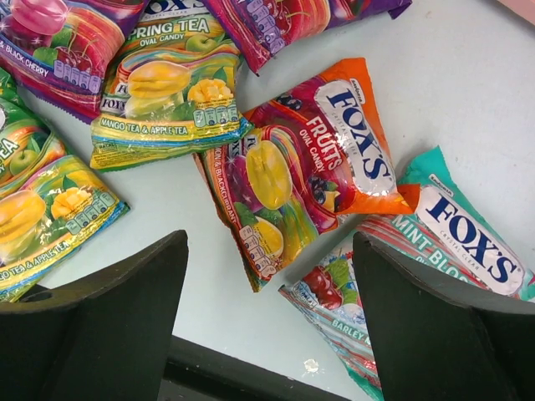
Question: Lateral offset direction of the teal-white bag near 443,242 relative to the TCP: left or right? Tell me briefly.
Answer: That's right.

Question: how much left or right till im lined up with the red-orange bag near 292,167
(Unit: metres) Tell me briefly.
Answer: 0.016 m right.

Question: How far ahead of the fingertips is the red-orange bag near 292,167, measured along the gripper's pointing direction in metres? Tell me briefly.
Answer: Roughly 0.081 m ahead of the tips.

